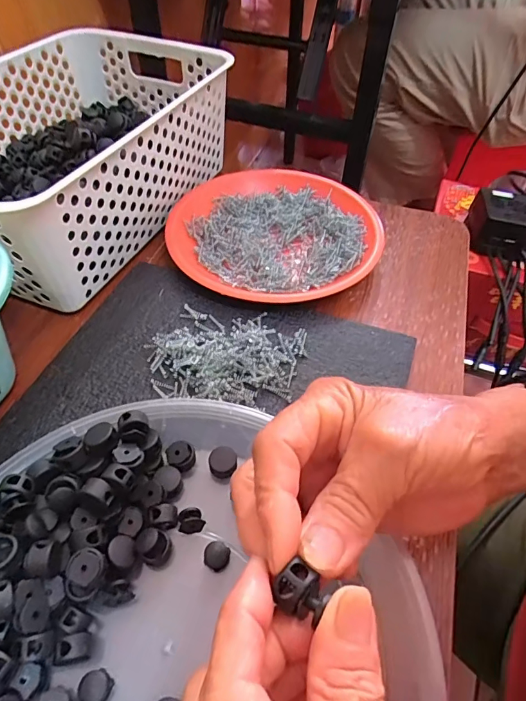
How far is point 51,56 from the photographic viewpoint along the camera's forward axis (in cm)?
45.7

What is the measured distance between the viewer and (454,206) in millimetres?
613

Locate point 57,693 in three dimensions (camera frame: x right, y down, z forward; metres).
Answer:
(-0.091, 0.152, 0.194)

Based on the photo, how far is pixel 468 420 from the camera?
183 mm

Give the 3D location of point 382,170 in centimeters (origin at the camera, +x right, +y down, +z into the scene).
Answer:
(23.8, -35.7, 86.7)

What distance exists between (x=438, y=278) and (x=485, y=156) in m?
0.487

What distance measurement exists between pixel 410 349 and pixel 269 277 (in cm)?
13.3

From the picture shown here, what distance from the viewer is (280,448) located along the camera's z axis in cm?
17.0

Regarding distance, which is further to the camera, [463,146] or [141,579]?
[463,146]

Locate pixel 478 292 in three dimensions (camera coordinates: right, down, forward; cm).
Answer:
(26.8, -7.2, 54.4)

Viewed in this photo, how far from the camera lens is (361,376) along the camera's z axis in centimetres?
32.1

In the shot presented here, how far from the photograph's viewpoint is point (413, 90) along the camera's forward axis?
0.703m

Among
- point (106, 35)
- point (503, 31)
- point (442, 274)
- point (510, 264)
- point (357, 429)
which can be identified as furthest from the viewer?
point (503, 31)

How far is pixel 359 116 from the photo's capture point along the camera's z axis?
63.8 cm

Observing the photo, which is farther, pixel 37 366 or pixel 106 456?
pixel 37 366

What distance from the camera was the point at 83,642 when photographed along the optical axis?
200 mm

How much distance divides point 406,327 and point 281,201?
18.5cm

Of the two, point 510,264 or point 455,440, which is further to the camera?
point 510,264

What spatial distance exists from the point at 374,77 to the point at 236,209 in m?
0.335

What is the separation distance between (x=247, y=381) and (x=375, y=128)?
0.658m

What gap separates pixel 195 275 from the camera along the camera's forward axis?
0.362 meters

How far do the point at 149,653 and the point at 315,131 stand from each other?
0.657 m

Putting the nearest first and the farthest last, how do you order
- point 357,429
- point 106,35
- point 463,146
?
point 357,429 → point 106,35 → point 463,146
